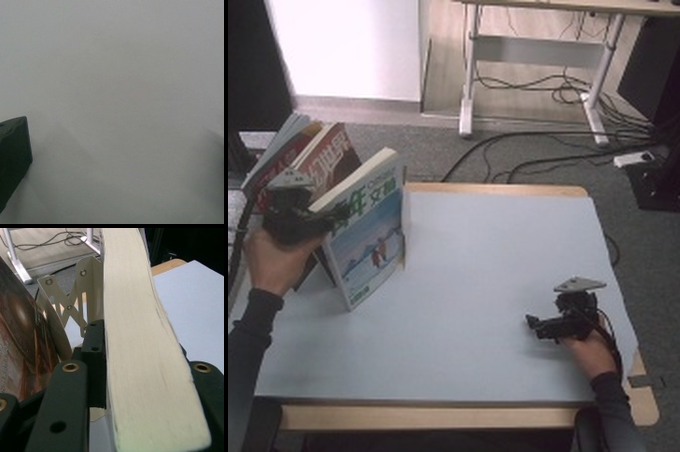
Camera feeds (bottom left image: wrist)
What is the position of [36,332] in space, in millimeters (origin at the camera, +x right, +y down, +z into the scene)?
(-86, -8, 230)

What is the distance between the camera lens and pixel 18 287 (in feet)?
0.75

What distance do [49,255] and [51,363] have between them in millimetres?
1891

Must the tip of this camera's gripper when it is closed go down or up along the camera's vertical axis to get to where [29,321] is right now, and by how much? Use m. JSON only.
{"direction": "up", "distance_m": 0.022}

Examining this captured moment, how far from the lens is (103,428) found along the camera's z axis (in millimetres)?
287

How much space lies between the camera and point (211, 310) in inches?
18.84

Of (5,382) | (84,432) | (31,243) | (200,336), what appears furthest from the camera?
(31,243)

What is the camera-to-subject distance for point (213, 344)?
16.06 inches

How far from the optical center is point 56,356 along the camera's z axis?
0.916ft

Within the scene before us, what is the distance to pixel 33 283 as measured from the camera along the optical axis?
1.58m

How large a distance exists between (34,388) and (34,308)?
0.12 meters

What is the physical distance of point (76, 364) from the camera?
0.08 m

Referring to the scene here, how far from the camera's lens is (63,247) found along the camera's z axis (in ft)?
6.56

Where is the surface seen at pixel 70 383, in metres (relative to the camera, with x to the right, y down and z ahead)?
(-0.014, 0.015, 0.069)

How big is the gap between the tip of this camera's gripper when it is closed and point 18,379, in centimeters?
9.1

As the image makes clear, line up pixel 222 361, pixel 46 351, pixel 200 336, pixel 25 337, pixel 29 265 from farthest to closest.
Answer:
pixel 29 265 > pixel 200 336 > pixel 222 361 > pixel 46 351 > pixel 25 337

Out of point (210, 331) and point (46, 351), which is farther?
point (210, 331)

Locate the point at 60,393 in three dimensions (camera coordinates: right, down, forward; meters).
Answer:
(-0.016, 0.017, 0.064)

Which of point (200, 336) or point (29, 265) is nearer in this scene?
point (200, 336)

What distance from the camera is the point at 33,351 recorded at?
20.1 centimetres

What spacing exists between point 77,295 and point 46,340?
0.09 m

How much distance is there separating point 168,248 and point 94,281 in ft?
5.45

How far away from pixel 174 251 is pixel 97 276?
1.64 meters

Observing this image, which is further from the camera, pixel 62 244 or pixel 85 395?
pixel 62 244

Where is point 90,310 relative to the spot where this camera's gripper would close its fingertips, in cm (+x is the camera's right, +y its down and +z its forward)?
(-4.5, -4.9, 21.4)

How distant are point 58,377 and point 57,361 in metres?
0.21

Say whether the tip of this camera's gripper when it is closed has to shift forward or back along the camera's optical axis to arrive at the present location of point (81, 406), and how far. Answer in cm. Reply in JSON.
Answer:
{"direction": "back", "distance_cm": 5.3}
